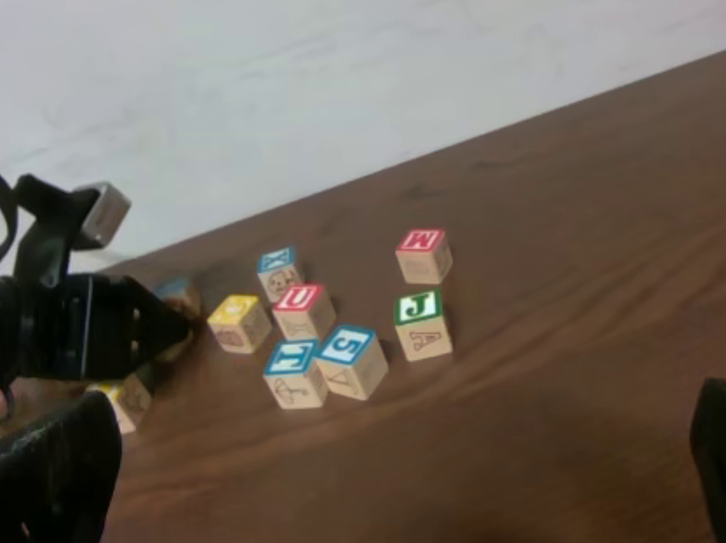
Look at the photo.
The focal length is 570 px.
With the picture turned half a revolution, where would the gripper lie relative to the cube located at (x=293, y=376), right or left?
(1) right
(2) left
Answer: 2
If the arm must stay on the far side of the green block located at (x=418, y=307) from the cube located at (x=293, y=376), which side of the green block located at (x=418, y=307) should it be on, right or left?
(1) right
(2) left
Answer: 1
